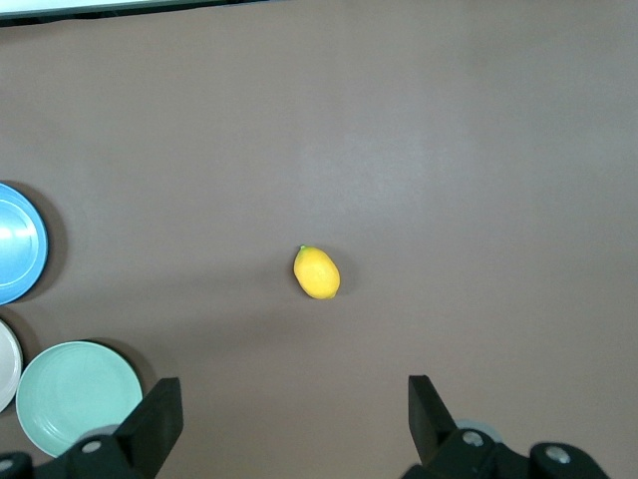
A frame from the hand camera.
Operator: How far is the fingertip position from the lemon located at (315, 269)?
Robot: ~16.4 inches
